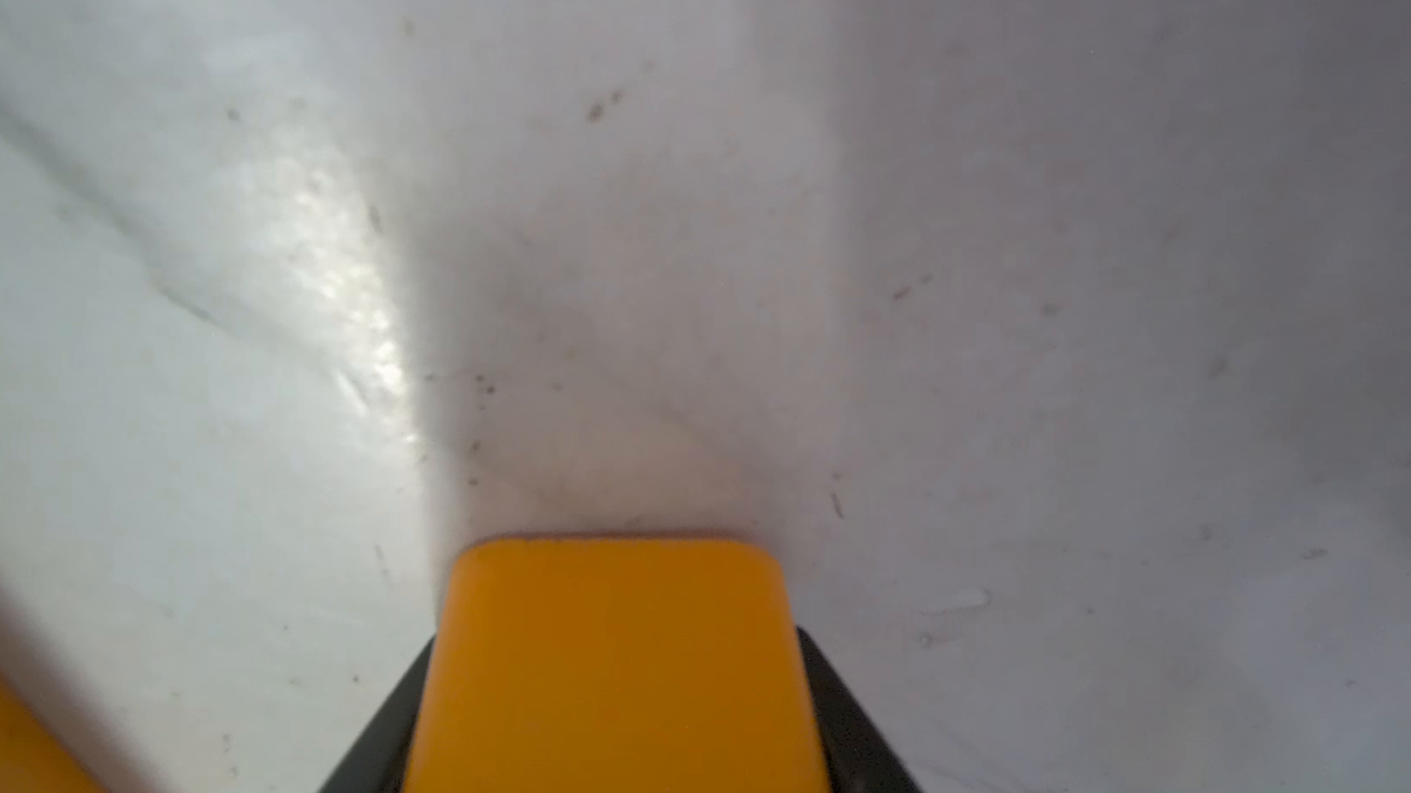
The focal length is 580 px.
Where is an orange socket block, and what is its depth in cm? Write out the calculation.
Pixel: (619, 719)
Opposite edges: (423, 697), (809, 697)
Size in pixels = 809 - 423 = 386 px
Real size ≈ 4.6 cm
Distance = focal length * real size / size in pixels = 580 * 4.6 / 386 = 6.9 cm
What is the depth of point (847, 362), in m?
0.07
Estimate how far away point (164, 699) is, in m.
0.10
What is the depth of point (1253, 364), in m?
0.07
